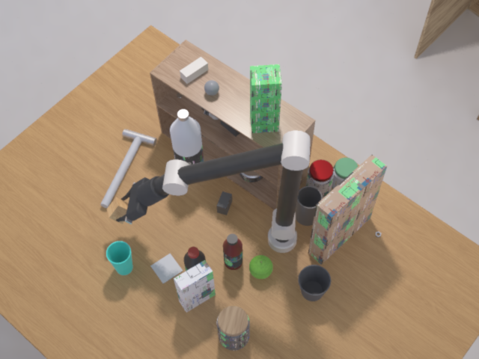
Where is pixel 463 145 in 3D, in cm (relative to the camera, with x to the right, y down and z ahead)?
(99.3, -15.1, 312.8)

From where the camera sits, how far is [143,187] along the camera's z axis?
75.05 inches

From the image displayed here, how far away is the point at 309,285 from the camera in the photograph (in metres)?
2.031

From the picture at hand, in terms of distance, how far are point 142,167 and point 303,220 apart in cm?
54.2

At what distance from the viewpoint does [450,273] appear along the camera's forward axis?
204.8 centimetres

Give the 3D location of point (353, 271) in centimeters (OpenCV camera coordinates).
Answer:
(33.2, 26.9, 205.5)

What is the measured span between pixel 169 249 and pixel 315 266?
1.440 feet

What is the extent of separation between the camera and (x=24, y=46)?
3.450 meters

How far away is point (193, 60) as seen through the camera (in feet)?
6.762

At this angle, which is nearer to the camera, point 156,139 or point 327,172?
point 327,172

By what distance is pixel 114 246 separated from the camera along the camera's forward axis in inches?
78.87

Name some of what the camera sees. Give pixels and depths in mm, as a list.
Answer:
- bottle [233,252]: 1963 mm
- cup [120,255]: 2053 mm

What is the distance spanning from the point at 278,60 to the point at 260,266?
161.5 cm

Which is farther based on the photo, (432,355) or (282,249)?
(282,249)

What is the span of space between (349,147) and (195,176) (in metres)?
1.468

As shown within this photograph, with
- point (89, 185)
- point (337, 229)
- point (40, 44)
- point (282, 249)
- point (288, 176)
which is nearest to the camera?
point (288, 176)

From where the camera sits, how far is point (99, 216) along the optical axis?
2.157m

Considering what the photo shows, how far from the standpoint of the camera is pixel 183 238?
2.116 meters
